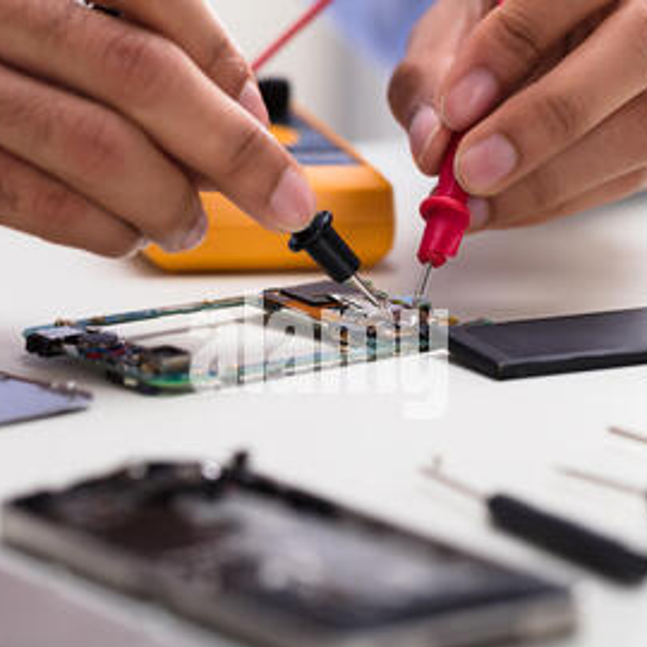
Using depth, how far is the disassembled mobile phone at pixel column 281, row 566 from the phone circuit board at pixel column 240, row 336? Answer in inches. Around 9.2in.
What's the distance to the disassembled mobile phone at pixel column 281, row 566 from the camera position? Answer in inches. Around 19.1in.
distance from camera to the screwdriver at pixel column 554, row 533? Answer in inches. Around 20.8in.
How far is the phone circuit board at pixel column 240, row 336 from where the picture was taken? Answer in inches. Around 28.0in.
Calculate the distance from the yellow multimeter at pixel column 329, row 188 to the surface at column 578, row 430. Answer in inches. Around 9.1in.
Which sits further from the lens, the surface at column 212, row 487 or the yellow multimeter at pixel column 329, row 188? The yellow multimeter at pixel column 329, row 188.
